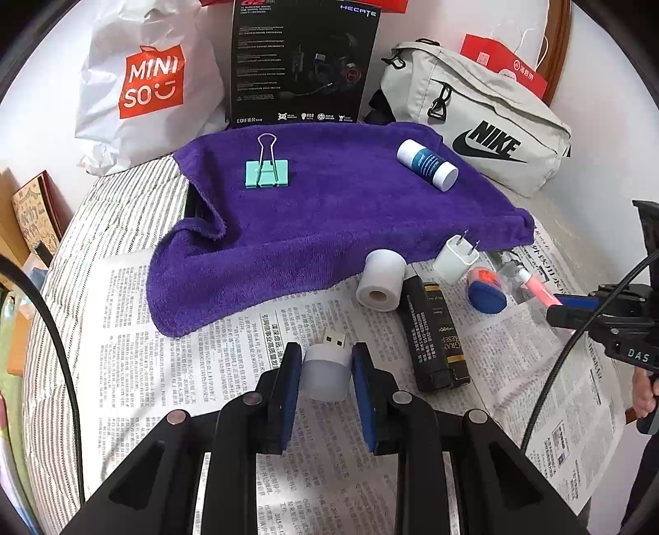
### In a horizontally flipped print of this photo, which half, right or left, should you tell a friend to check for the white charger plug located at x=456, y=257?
Left.

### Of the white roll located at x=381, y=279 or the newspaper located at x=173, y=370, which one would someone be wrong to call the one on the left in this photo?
The white roll.

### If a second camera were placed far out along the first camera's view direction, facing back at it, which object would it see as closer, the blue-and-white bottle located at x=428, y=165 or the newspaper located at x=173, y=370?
The blue-and-white bottle.

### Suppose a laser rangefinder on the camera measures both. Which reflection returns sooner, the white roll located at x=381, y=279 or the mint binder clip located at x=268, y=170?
The white roll.

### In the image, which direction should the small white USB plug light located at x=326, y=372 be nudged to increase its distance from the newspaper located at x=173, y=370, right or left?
Right.

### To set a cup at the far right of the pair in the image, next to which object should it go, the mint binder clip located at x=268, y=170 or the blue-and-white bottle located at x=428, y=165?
The blue-and-white bottle.

